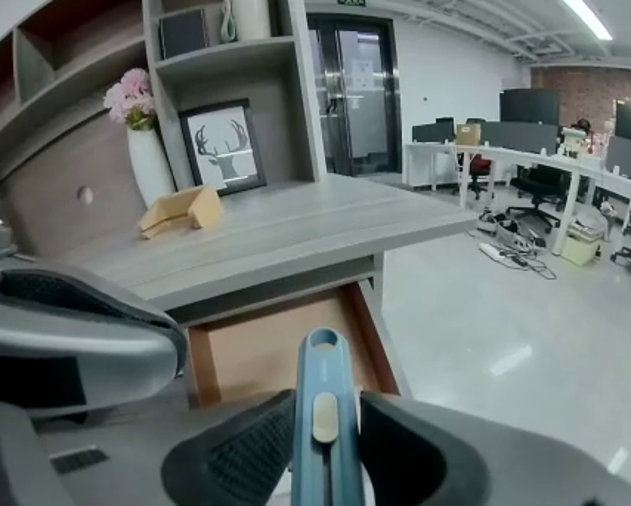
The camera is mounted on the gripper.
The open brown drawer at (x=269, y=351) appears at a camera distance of 0.230 meters.
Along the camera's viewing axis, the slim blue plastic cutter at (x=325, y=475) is 0.072 meters out.
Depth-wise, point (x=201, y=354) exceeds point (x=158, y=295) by 0.074 meters.
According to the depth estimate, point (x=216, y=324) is 0.239 meters from the camera.
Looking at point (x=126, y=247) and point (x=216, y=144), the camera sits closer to point (x=126, y=247).
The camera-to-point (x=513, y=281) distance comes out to 1.105 meters.
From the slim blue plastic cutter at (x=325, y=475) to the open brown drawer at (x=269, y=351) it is 0.167 meters.
